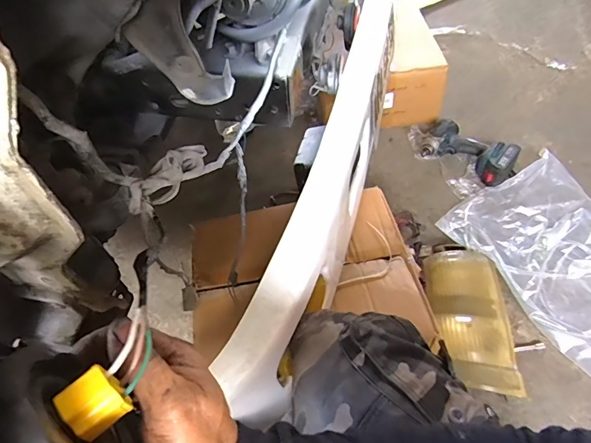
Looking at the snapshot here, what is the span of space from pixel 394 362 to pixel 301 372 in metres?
0.11

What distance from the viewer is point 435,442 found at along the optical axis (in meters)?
0.30

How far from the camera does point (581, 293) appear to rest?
3.067 ft

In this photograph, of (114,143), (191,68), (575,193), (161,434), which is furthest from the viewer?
(575,193)

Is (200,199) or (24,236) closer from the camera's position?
(24,236)

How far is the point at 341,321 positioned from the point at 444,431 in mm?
218

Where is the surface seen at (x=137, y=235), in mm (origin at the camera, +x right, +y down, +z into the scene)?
(-448, 39, 1160)

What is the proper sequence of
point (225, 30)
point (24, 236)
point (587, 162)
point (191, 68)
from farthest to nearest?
point (587, 162) > point (225, 30) > point (191, 68) > point (24, 236)

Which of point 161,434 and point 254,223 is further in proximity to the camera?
point 254,223

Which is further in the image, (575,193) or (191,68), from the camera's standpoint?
(575,193)

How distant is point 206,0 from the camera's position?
48.5 cm

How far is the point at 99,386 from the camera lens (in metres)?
0.19

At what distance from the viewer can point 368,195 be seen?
90.0 centimetres

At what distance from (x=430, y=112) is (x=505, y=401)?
80.0 centimetres

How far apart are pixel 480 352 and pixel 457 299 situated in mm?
108

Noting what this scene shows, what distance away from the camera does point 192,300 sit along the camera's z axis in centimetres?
45.5

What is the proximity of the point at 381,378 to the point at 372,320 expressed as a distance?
7.6 centimetres

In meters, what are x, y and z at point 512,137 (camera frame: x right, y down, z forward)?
(0.668, -0.260, 1.312)

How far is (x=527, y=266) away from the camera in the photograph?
97.0 cm

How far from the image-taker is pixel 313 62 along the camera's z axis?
876mm

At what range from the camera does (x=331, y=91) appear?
2.619ft

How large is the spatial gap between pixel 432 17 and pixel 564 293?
53.10 inches

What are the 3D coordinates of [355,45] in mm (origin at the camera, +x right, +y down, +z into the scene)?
(122, -363, 860)
